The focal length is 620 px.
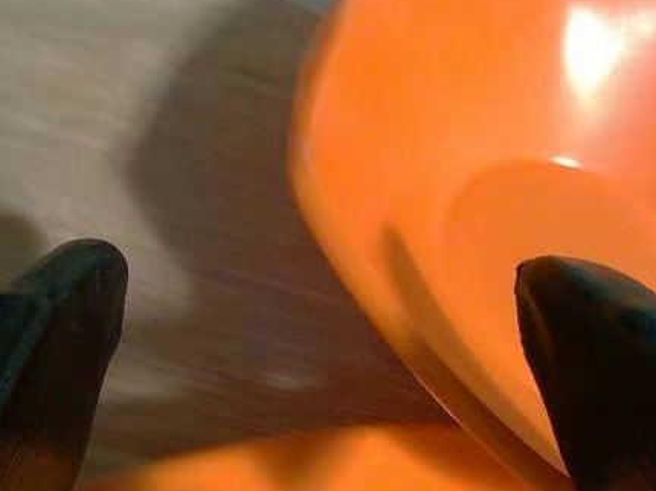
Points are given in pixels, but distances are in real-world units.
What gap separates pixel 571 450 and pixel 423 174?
0.10 metres

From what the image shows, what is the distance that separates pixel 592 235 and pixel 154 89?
5.57 inches

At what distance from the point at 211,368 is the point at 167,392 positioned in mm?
11

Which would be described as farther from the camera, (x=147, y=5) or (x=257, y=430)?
(x=147, y=5)

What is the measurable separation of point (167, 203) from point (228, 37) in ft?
0.26

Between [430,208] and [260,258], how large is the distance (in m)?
0.05

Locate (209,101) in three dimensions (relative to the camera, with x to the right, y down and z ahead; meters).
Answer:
(-0.036, -0.043, 0.183)

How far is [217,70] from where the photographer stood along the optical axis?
19.3cm

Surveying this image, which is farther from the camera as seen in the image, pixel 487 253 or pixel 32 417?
pixel 487 253

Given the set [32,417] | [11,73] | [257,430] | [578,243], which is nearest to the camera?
[32,417]

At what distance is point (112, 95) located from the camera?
17.0 cm

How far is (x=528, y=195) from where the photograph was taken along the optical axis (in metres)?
0.20

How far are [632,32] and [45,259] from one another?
0.636 ft

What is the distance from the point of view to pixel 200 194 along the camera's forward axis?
159 millimetres

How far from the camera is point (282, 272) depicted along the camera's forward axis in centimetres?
15.2

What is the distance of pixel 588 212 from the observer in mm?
205

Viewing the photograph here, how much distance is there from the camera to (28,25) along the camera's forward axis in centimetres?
17.6

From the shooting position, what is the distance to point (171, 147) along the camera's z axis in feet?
0.54

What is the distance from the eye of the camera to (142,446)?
0.382 ft

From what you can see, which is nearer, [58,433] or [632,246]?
[58,433]

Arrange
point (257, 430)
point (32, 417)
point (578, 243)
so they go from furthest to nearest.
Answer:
point (578, 243) → point (257, 430) → point (32, 417)

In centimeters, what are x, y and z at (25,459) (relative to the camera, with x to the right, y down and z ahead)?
(-3.3, 2.3, 6.5)

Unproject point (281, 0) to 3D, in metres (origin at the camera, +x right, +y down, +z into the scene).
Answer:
(-0.018, -0.093, 0.231)
